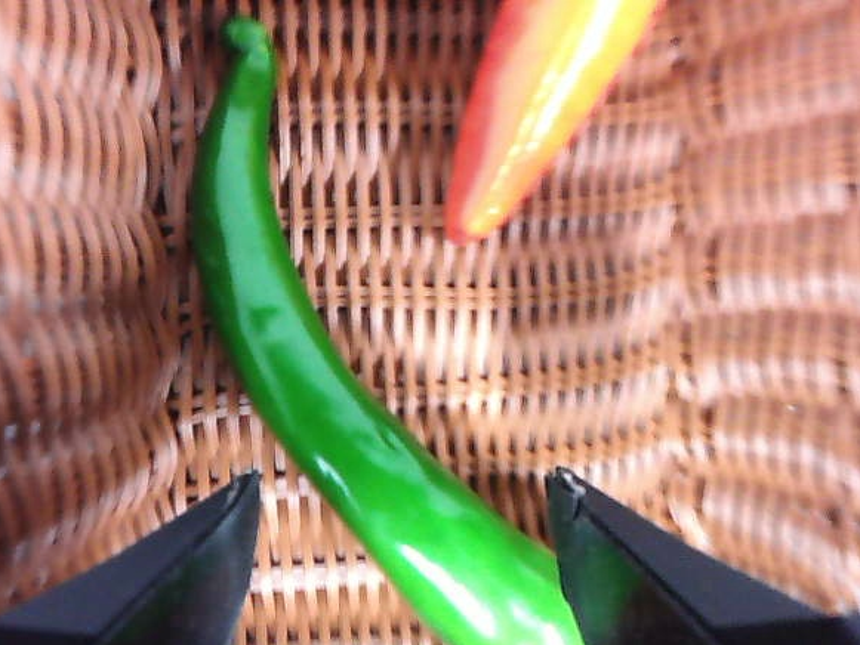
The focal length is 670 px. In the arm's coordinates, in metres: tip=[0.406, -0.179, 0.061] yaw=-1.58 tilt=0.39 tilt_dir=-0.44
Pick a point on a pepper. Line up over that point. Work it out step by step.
Pepper: pixel (554, 52)
Going straight down, the gripper lands at: (397, 481)
Error right in the image ≈ 0.035 m
Error up in the image ≈ 0.094 m
Image right, in the arm's axes = (cos(yaw), sin(yaw)) = (cos(-1.58), sin(-1.58)) = (-0.009, -1.000)
Image up, in the arm's axes = (-sin(yaw), cos(yaw)) = (1.000, -0.009)
Move = error right × image right + error up × image up = 0.035 × (-0.009, -1.000) + 0.094 × (1.000, -0.009) = (0.094, -0.036) m
New position = tip + move = (0.406, -0.179) + (0.094, -0.036) = (0.500, -0.215) m
Distance to move = √(0.094² + (-0.036)²) = 0.101 m
Lined up already (within 0.02 m)? 0.101 ≥ 0.02, so no
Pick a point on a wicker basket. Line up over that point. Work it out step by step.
Wicker basket: pixel (656, 333)
Going straight down, the gripper lands at: (397, 481)
Error right in the image ≈ 0.077 m
Error up in the image ≈ 0.033 m
Image right, in the arm's axes = (cos(yaw), sin(yaw)) = (cos(-1.58), sin(-1.58)) = (-0.009, -1.000)
Image up, in the arm's axes = (-sin(yaw), cos(yaw)) = (1.000, -0.009)
Move = error right × image right + error up × image up = 0.077 × (-0.009, -1.000) + 0.033 × (1.000, -0.009) = (0.032, -0.077) m
New position = tip + move = (0.406, -0.179) + (0.032, -0.077) = (0.438, -0.256) m
Distance to move = √(0.032² + (-0.077)²) = 0.083 m
Lined up already (within 0.02 m)? 0.083 ≥ 0.02, so no
